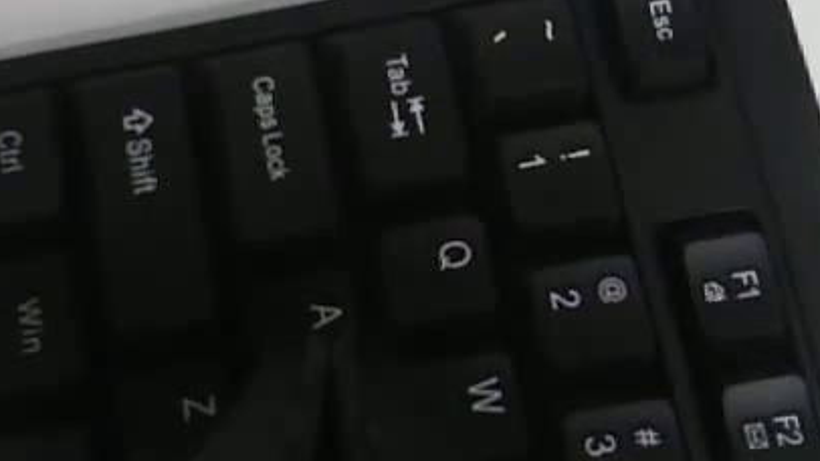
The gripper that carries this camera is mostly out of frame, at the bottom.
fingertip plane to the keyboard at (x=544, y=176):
1.1 in.
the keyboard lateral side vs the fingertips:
Right.
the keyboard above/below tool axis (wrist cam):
Up 1.0 in.
